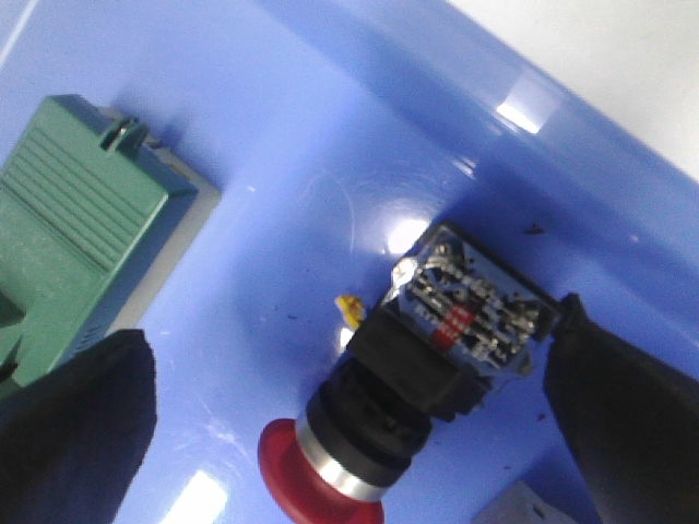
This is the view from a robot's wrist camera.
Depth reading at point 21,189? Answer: 14.2 cm
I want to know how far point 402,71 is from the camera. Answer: 13.5 cm
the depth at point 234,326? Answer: 16.6 cm
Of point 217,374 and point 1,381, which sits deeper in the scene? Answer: point 217,374
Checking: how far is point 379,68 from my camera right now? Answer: 14.1 cm
